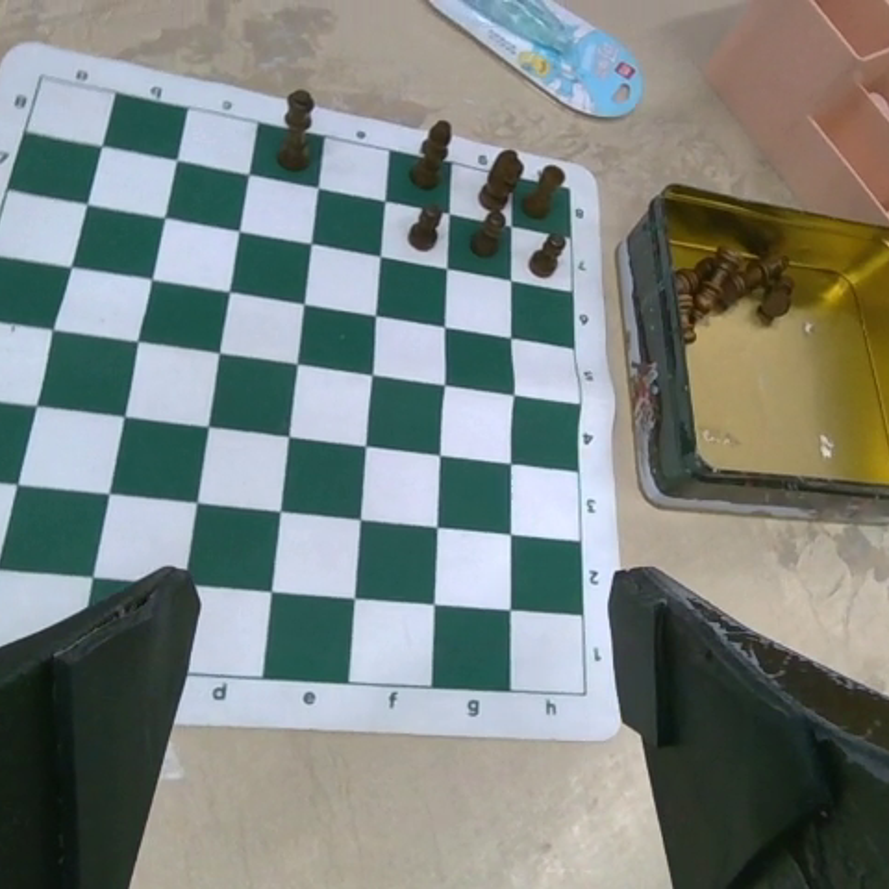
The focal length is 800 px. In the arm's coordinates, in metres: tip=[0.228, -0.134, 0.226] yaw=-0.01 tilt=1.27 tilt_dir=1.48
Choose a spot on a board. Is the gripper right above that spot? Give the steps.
Board: at (260, 399)
Spot straight below the gripper: (310, 714)
Gap right in the picture ≈ -0.034 m
Gap up in the picture ≈ 0.143 m
Picture right, in the arm's axes = (cos(yaw), sin(yaw)) = (cos(-0.01), sin(-0.01)) = (1.000, -0.010)
Picture up, in the arm's axes = (-sin(yaw), cos(yaw)) = (0.010, 1.000)
Move = gap right * picture right + gap up * picture up = -0.034 * (1.000, -0.010) + 0.143 * (0.010, 1.000) = (-0.033, 0.143) m
New position = tip + move = (0.228, -0.134) + (-0.033, 0.143) = (0.195, 0.009) m
Distance to move = sqrt((-0.033)^2 + 0.143^2) = 0.147 m
Lined up (within 0.02 m)? 0.147 >= 0.02, so no
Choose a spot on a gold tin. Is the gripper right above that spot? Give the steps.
Gold tin: at (793, 408)
Spot straight below the gripper: (310, 714)
Gap right in the picture ≈ 0.268 m
Gap up in the picture ≈ 0.179 m
Picture right, in the arm's axes = (cos(yaw), sin(yaw)) = (cos(-0.01), sin(-0.01)) = (1.000, -0.010)
Picture up, in the arm's axes = (-sin(yaw), cos(yaw)) = (0.010, 1.000)
Move = gap right * picture right + gap up * picture up = 0.268 * (1.000, -0.010) + 0.179 * (0.010, 1.000) = (0.270, 0.176) m
New position = tip + move = (0.228, -0.134) + (0.270, 0.176) = (0.498, 0.042) m
Distance to move = sqrt(0.270^2 + 0.176^2) = 0.322 m
Lined up (within 0.02 m)? 0.322 >= 0.02, so no
